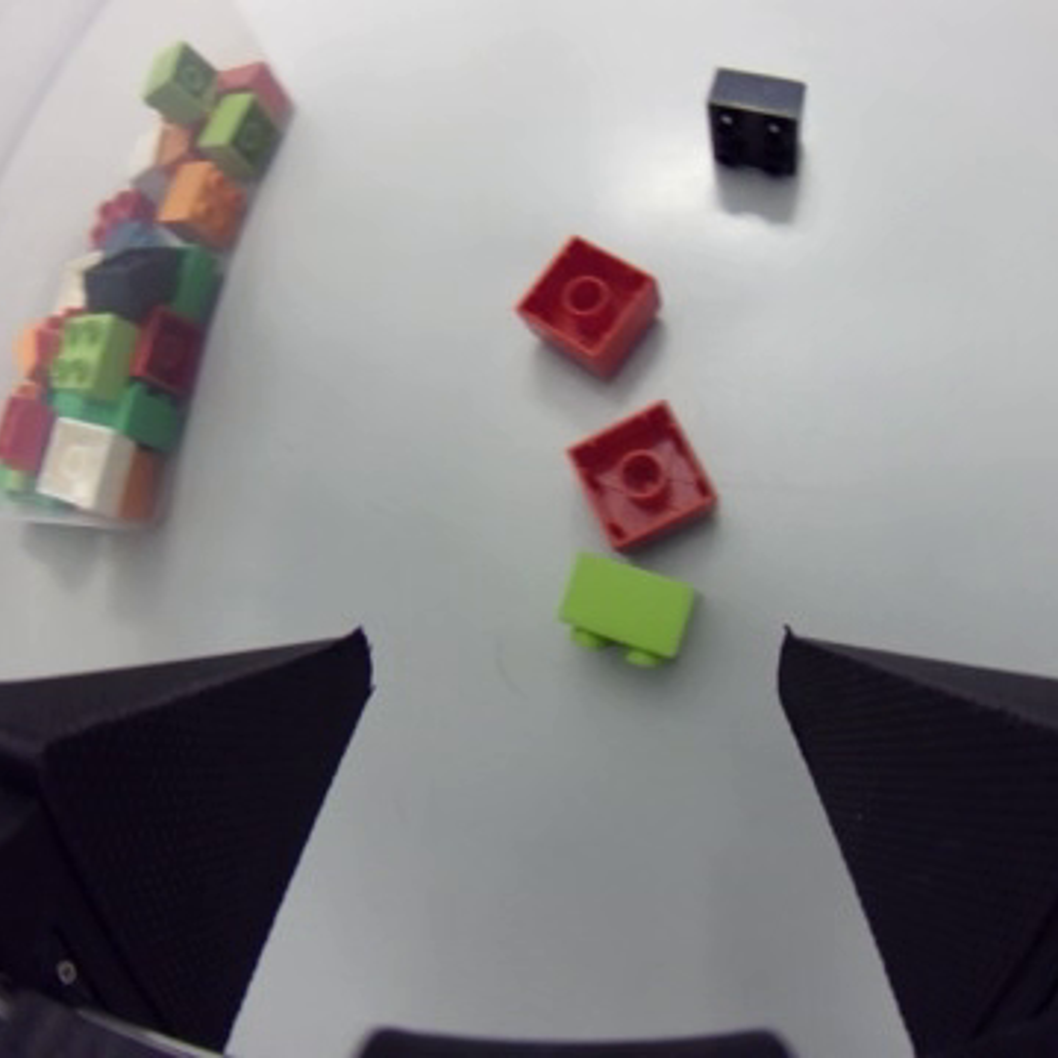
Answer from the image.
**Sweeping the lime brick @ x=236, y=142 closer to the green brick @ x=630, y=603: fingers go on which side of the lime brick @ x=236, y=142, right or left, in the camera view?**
left

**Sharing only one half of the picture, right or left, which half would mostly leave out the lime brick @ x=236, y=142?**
right

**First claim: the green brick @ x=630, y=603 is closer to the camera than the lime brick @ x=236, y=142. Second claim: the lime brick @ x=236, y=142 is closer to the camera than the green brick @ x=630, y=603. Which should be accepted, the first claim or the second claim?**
the first claim

